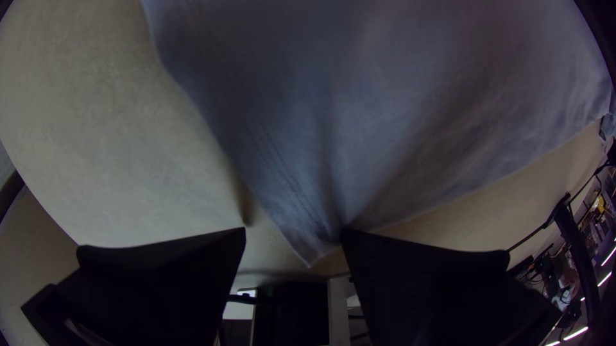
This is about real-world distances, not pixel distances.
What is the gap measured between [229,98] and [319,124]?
0.107 feet

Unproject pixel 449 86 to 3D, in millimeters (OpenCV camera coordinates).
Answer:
(61, -35, 66)

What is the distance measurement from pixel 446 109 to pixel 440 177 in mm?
35

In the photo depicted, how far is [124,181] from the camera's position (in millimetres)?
97

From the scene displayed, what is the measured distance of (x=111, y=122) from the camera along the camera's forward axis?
7.5 cm

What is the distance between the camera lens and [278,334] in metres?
0.13

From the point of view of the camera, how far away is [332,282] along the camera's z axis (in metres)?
0.14

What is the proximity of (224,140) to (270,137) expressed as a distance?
0.02 meters

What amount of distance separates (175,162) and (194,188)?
0.053ft

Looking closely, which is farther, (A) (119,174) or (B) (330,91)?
(A) (119,174)

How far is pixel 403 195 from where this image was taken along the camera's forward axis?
0.10 metres

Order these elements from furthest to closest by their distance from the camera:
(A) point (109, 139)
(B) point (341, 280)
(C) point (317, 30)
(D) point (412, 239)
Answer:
1. (B) point (341, 280)
2. (D) point (412, 239)
3. (A) point (109, 139)
4. (C) point (317, 30)

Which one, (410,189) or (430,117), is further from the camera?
(410,189)

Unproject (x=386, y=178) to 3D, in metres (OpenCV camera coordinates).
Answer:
(0.041, 0.001, 0.093)

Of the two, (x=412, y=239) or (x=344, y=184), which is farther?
(x=412, y=239)

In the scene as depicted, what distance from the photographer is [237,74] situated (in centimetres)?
6.6

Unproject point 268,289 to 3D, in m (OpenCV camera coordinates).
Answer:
(-0.021, 0.093, 0.162)

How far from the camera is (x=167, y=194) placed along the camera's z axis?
10.1 cm

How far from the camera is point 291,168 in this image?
8.8cm

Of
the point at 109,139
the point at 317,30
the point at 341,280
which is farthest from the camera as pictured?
the point at 341,280

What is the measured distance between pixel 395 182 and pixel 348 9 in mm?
75

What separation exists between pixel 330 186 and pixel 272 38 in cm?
6.3

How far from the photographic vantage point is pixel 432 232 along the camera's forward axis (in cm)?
11.9
